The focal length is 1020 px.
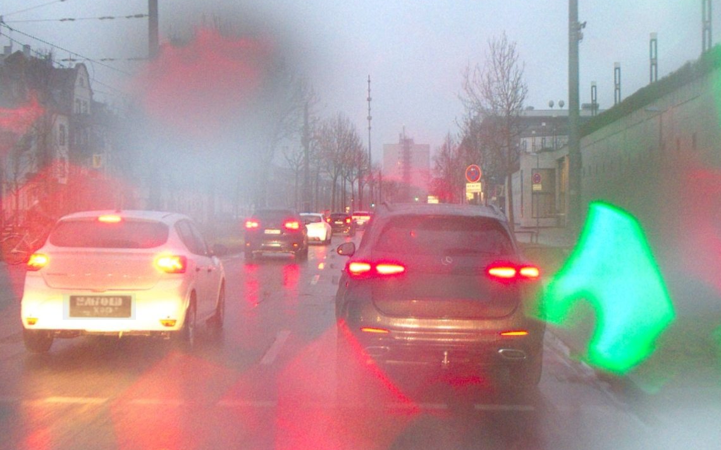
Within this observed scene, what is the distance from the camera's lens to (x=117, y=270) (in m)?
10.4

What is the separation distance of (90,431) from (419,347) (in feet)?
12.7

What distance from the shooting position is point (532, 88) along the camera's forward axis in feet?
117

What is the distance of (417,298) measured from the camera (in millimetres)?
8185

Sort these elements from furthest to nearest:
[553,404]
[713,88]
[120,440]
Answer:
1. [713,88]
2. [120,440]
3. [553,404]

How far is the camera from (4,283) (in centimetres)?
1027

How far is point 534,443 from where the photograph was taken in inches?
315

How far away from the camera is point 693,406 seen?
801 centimetres

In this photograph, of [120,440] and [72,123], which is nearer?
[120,440]

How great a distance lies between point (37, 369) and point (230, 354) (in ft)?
6.03

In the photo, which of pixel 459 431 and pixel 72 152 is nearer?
pixel 459 431

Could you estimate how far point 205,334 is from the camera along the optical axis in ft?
34.6

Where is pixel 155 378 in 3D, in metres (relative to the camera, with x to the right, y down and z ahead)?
(-2.01, 1.45, 10.30)

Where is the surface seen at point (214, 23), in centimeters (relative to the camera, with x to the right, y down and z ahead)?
(-583, -769, 4148)

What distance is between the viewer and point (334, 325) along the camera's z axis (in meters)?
8.20

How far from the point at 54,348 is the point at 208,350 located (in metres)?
1.47

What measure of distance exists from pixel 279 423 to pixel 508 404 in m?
1.80

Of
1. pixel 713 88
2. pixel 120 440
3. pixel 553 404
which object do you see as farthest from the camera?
pixel 713 88

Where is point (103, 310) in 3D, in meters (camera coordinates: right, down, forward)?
(-2.52, 0.80, 10.30)

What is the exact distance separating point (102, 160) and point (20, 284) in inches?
953

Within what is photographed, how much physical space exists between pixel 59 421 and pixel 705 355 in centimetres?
627

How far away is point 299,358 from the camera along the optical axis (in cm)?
811

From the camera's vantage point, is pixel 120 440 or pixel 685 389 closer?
pixel 685 389
